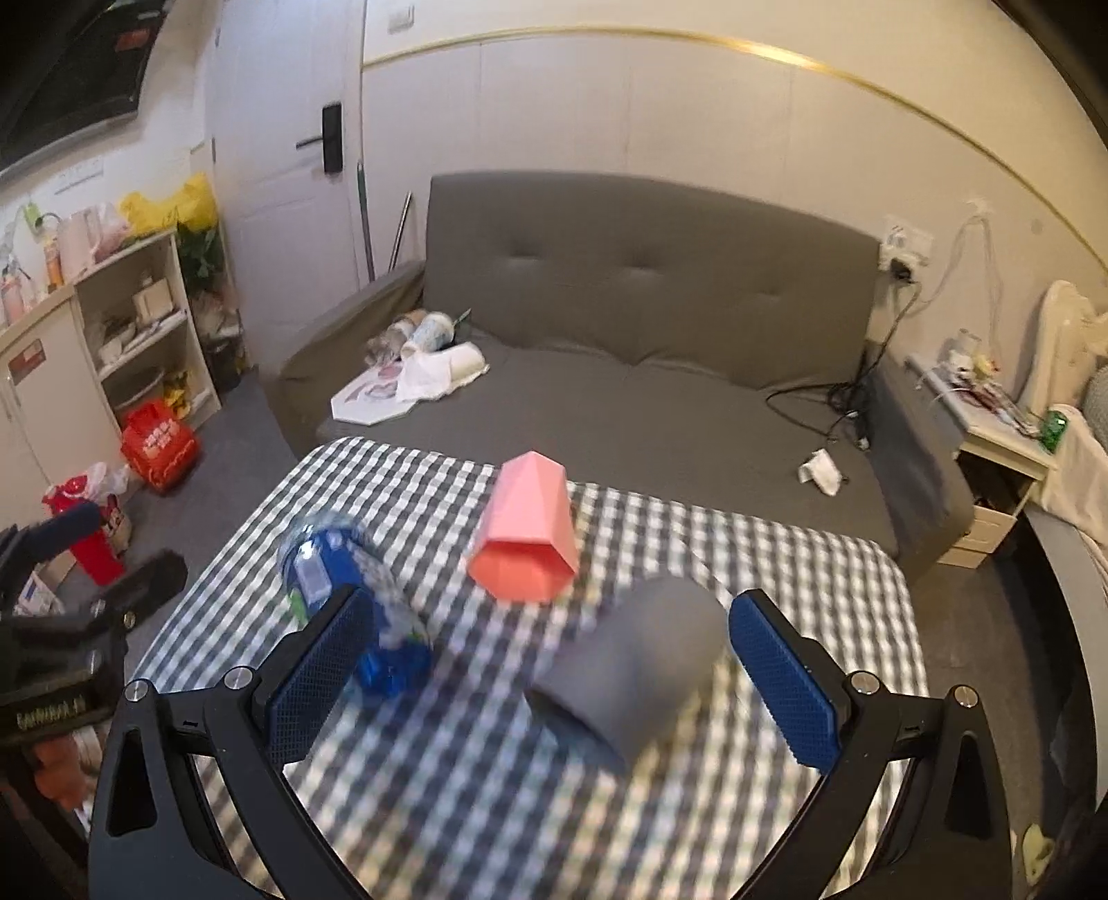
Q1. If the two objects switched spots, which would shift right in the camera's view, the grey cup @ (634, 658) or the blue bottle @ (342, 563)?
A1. the blue bottle

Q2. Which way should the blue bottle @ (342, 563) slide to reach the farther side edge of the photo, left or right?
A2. right

